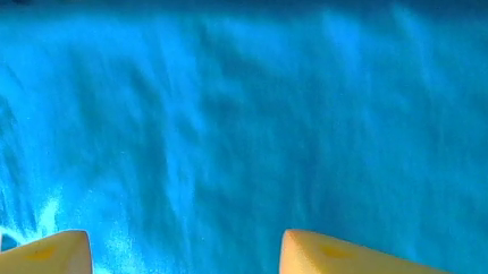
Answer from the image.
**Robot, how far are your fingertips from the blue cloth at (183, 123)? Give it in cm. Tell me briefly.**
Estimated at 7.9 cm.

